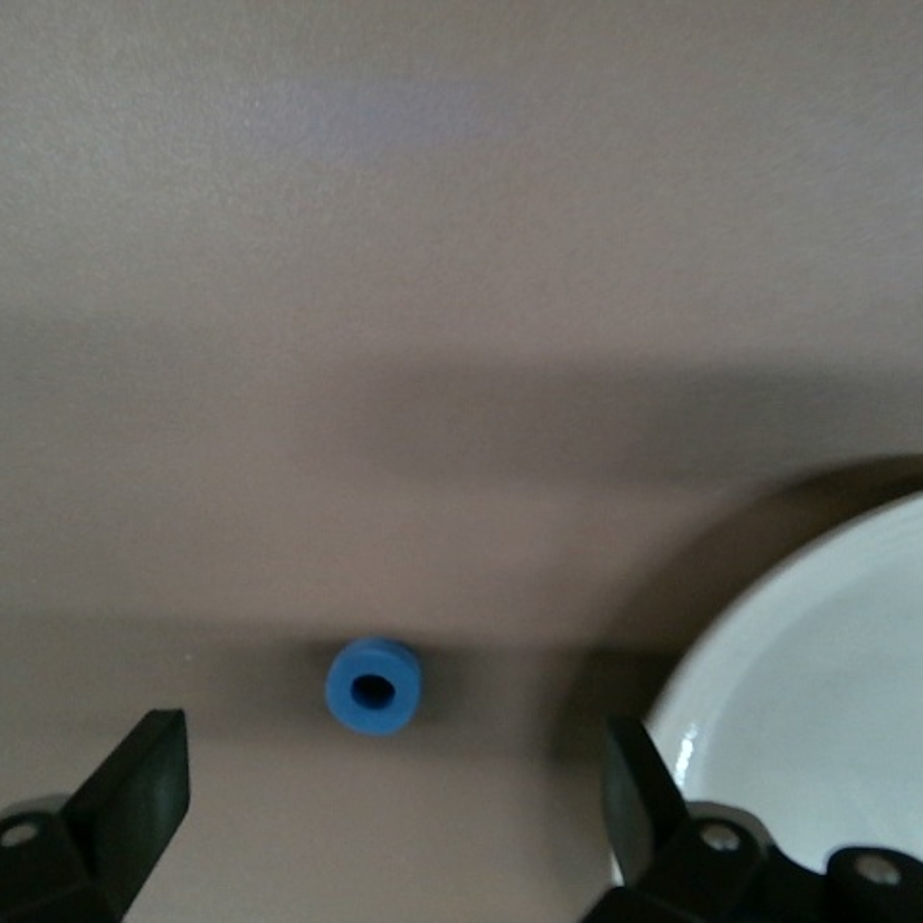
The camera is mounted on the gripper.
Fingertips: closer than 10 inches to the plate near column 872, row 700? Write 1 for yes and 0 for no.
1
